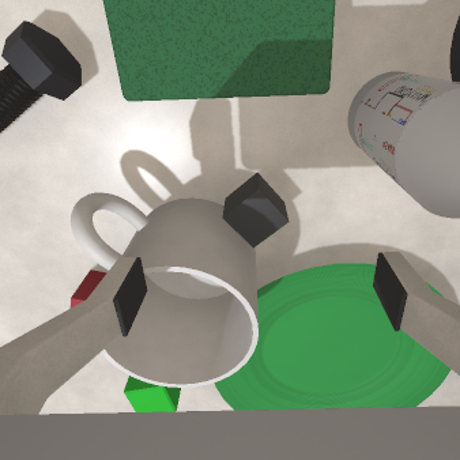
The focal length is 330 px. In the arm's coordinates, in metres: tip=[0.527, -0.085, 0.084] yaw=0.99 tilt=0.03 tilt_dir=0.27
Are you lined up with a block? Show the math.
Block: at (255, 210)
Where the gripper would land: (256, 216)
Offset right in the picture ≈ -0.001 m
Offset up in the picture ≈ 0.004 m
Picture right, in the arm's axes = (cos(yaw), sin(yaw)) = (cos(0.99), sin(0.99)) = (0.549, 0.836)
Picture up, in the arm's axes = (-sin(yaw), cos(yaw)) = (-0.836, 0.549)
Move = offset right × picture right + offset up × picture up = -0.001 × (0.549, 0.836) + 0.004 × (-0.836, 0.549) = (-0.004, 0.001) m
Goal = tip + move = (0.527, -0.085) + (-0.004, 0.001) = (0.523, -0.084) m
Distance to move = √((-0.004)² + 0.001²) = 0.004 m
Lined up (within 0.02 m)? 0.004 < 0.02, so yes
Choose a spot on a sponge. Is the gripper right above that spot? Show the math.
Sponge: at (219, 23)
Where the gripper would land: (256, 216)
Offset right in the picture ≈ -0.015 m
Offset up in the picture ≈ 0.101 m
Picture right, in the arm's axes = (cos(yaw), sin(yaw)) = (cos(0.99), sin(0.99)) = (0.549, 0.836)
Picture up, in the arm's axes = (-sin(yaw), cos(yaw)) = (-0.836, 0.549)
Move = offset right × picture right + offset up × picture up = -0.015 × (0.549, 0.836) + 0.101 × (-0.836, 0.549) = (-0.093, 0.043) m
Goal = tip + move = (0.527, -0.085) + (-0.093, 0.043) = (0.434, -0.042) m
Distance to move = √((-0.093)² + 0.043²) = 0.102 m
Lined up (within 0.02 m)? 0.102 ≥ 0.02, so no
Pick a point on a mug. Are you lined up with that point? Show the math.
Mug: at (180, 306)
Where the gripper would land: (256, 216)
Offset right in the picture ≈ -0.059 m
Offset up in the picture ≈ -0.082 m
Picture right, in the arm's axes = (cos(yaw), sin(yaw)) = (cos(0.99), sin(0.99)) = (0.549, 0.836)
Picture up, in the arm's axes = (-sin(yaw), cos(yaw)) = (-0.836, 0.549)
Move = offset right × picture right + offset up × picture up = -0.059 × (0.549, 0.836) + (-0.082) × (-0.836, 0.549) = (0.036, -0.094) m
Goal = tip + move = (0.527, -0.085) + (0.036, -0.094) = (0.563, -0.179) m
Distance to move = √(0.036² + (-0.094)²) = 0.101 m
Lined up (within 0.02 m)? 0.101 ≥ 0.02, so no
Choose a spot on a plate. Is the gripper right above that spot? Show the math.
Plate: at (331, 347)
Where the gripper would land: (256, 216)
Offset right in the picture ≈ 0.063 m
Offset up in the picture ≈ -0.143 m
Picture right, in the arm's axes = (cos(yaw), sin(yaw)) = (cos(0.99), sin(0.99)) = (0.549, 0.836)
Picture up, in the arm's axes = (-sin(yaw), cos(yaw)) = (-0.836, 0.549)
Move = offset right × picture right + offset up × picture up = 0.063 × (0.549, 0.836) + (-0.143) × (-0.836, 0.549) = (0.154, -0.026) m
Goal = tip + move = (0.527, -0.085) + (0.154, -0.026) = (0.681, -0.111) m
Distance to move = √(0.154² + (-0.026)²) = 0.156 m
Lined up (within 0.02 m)? 0.156 ≥ 0.02, so no
